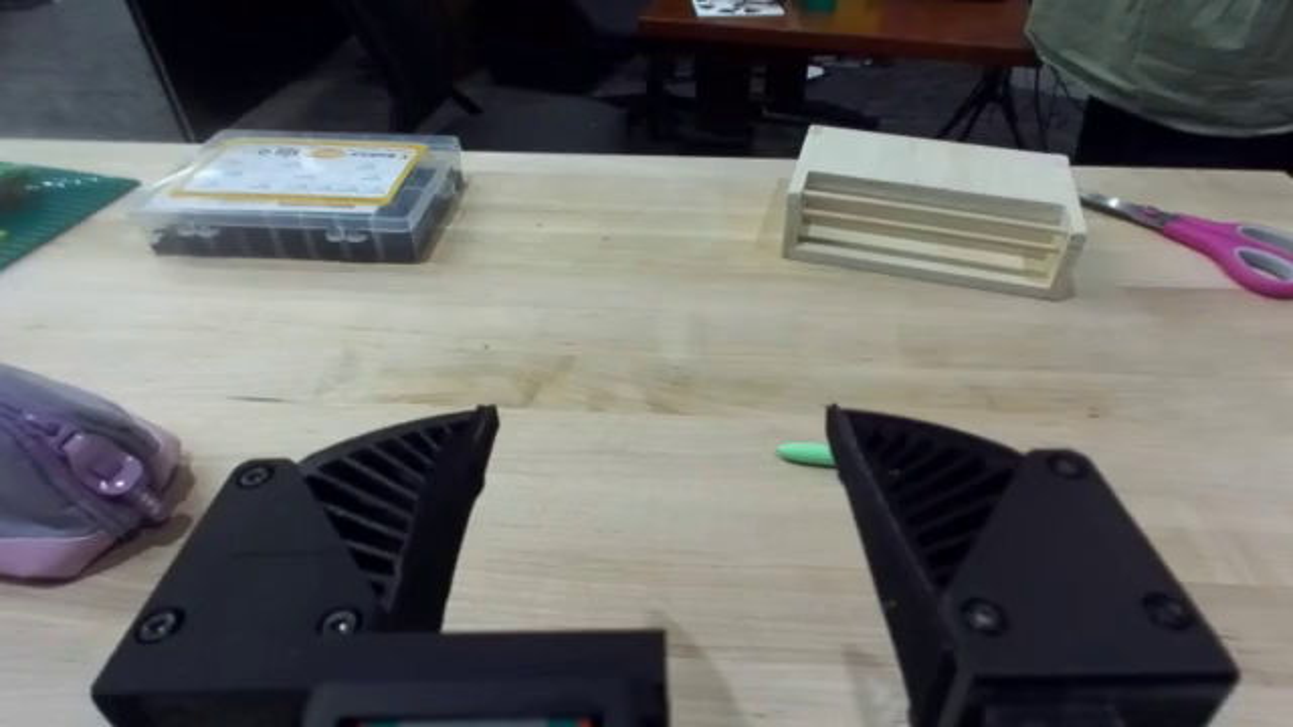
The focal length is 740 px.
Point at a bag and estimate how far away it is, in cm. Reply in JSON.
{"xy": [87, 457], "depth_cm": 30.2}
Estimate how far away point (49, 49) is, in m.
3.690
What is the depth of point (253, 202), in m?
0.502
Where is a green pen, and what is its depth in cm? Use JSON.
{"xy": [801, 453], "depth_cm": 37.1}
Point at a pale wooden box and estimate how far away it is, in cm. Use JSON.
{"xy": [918, 209], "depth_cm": 49.7}
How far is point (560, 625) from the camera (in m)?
0.306
